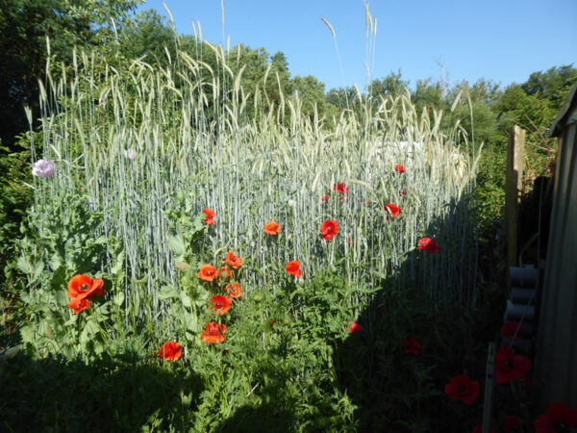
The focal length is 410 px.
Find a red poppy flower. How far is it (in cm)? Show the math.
Position in the image: (510, 366)
Opposite edges: (496, 365), (530, 367)
Apparent span = √((530 − 496)² + (367 − 365)²) = 34 px
True span ≈ 9.0 cm
Distance = focal length × true span / apparent span = 410 × 9.0 / 34 = 108.5 cm
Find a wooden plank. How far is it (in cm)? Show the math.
Position in the image: (514, 190)
Opposite edges: (510, 266), (515, 125)
Apparent span = √((515 − 510)² + (266 − 125)²) = 141 px
True span ≈ 55.0 cm
Distance = focal length × true span / apparent span = 410 × 55.0 / 141 = 159.9 cm
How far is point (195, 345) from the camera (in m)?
1.37
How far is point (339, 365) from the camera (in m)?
1.37
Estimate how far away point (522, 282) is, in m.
1.41
